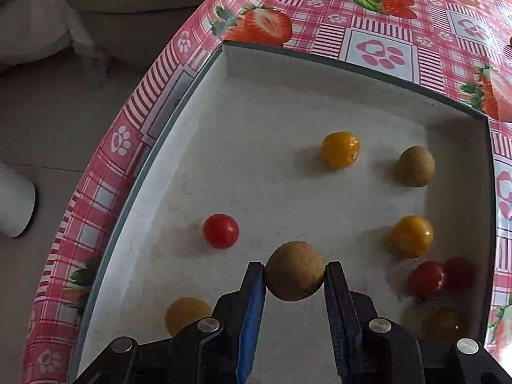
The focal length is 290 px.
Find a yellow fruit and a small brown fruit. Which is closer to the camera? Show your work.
Yellow fruit: at (340, 149), depth ~ 17.3 cm
Small brown fruit: at (293, 272), depth ~ 10.9 cm
Comparison: 10.9 < 17.3
Closer: small brown fruit
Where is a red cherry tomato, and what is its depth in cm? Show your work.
Position in the image: (220, 228)
Edge pixels: (221, 214), (221, 248)
Size in the image = 248 - 214 = 34 px
Physical size ~ 1.9 cm
Depth = focal length * physical size / size in the image = 290 * 1.9 / 34 = 16.2 cm
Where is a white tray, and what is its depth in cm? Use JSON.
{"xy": [238, 147], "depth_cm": 19.3}
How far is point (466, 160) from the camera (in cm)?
19.4
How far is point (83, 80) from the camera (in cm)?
98.1
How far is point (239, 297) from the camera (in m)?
0.096
